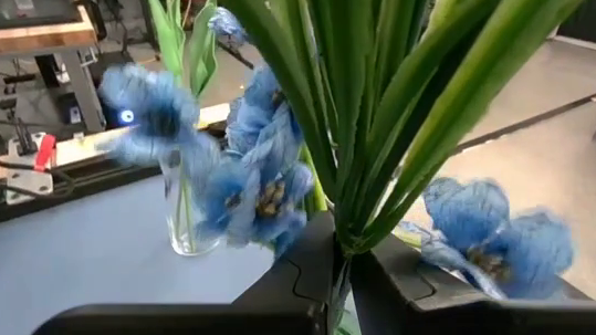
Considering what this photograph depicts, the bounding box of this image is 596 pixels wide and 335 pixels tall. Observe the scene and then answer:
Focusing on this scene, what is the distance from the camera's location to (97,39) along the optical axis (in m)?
1.383

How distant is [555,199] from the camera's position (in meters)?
1.816

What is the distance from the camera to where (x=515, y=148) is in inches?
87.76

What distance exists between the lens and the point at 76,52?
1.373m

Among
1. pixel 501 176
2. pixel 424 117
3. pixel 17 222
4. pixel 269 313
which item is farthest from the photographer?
pixel 501 176

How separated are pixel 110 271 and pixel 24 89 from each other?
107.31 inches

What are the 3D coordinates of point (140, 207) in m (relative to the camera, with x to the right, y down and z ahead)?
(-0.209, 0.053, 0.487)

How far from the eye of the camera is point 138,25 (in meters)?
4.007

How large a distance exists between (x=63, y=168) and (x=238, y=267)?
32.1 cm

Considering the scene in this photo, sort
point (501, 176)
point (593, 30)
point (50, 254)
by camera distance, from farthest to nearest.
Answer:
point (593, 30) > point (501, 176) > point (50, 254)

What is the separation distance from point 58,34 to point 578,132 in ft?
9.878

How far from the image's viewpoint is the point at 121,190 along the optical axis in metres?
0.518

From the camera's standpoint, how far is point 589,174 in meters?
1.993

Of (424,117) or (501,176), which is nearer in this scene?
(424,117)

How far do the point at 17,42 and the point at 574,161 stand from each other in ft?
9.135

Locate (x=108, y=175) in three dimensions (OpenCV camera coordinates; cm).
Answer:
(-27.1, 1.1, 52.4)

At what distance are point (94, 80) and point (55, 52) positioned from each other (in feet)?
1.684

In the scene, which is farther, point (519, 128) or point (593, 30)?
point (593, 30)

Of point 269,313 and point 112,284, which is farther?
point 112,284

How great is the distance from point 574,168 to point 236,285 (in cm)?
238.0

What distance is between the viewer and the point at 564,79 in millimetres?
3219

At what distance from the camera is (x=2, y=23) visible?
1.258 m

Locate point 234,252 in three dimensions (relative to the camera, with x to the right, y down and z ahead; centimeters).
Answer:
(-7.2, 9.8, 41.8)
